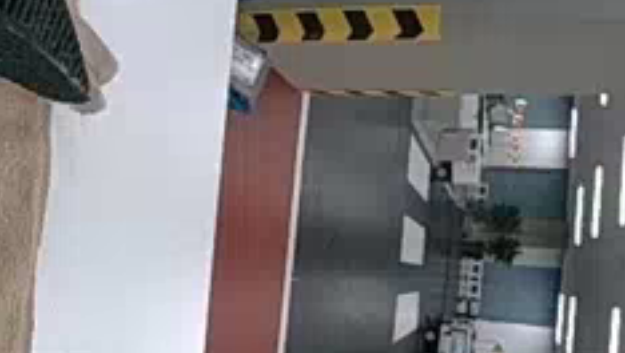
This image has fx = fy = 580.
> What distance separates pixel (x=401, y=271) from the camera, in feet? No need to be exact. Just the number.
21
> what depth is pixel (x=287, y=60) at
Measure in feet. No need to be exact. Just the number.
9
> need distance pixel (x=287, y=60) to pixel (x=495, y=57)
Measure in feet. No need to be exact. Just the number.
3
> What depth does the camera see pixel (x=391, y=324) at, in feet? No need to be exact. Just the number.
20
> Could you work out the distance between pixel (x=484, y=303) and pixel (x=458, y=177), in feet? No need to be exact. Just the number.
11
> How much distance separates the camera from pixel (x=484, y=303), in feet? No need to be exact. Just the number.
36
